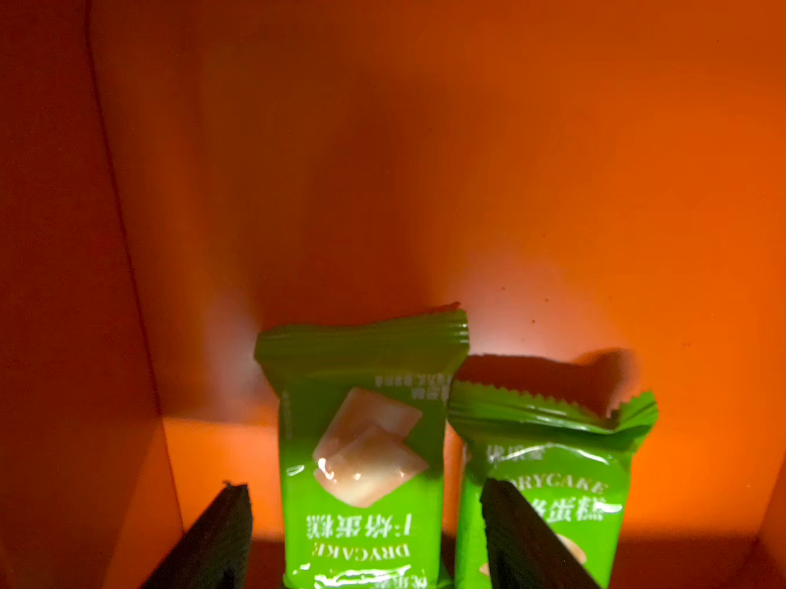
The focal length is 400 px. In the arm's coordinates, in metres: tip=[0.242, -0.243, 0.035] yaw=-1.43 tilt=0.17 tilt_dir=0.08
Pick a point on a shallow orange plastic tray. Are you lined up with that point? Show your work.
Shallow orange plastic tray: pixel (150, 145)
Where the gripper would land: (367, 474)
Gap right in the picture: about -0.052 m
Gap up in the picture: about 0.077 m
Picture right, in the arm's axes = (cos(yaw), sin(yaw)) = (cos(-1.43), sin(-1.43)) = (0.140, -0.990)
Picture up, in the arm's axes = (-sin(yaw), cos(yaw)) = (0.990, 0.140)
Move = gap right * picture right + gap up * picture up = -0.052 * (0.140, -0.990) + 0.077 * (0.990, 0.140) = (0.069, 0.062) m
New position = tip + move = (0.242, -0.243) + (0.069, 0.062) = (0.311, -0.181) m
Distance to move = sqrt(0.069^2 + 0.062^2) = 0.093 m
Lined up (within 0.02 m)? 0.093 >= 0.02, so no
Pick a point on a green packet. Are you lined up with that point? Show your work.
Green packet: pixel (357, 380)
Where the gripper would land: (367, 474)
Gap right in the picture: about -0.003 m
Gap up in the picture: about 0.025 m
Picture right, in the arm's axes = (cos(yaw), sin(yaw)) = (cos(-1.43), sin(-1.43)) = (0.140, -0.990)
Picture up, in the arm's axes = (-sin(yaw), cos(yaw)) = (0.990, 0.140)
Move = gap right * picture right + gap up * picture up = -0.003 * (0.140, -0.990) + 0.025 * (0.990, 0.140) = (0.024, 0.006) m
New position = tip + move = (0.242, -0.243) + (0.024, 0.006) = (0.266, -0.237) m
Distance to move = sqrt(0.024^2 + 0.006^2) = 0.025 m
Lined up (within 0.02 m)? 0.025 >= 0.02, so no
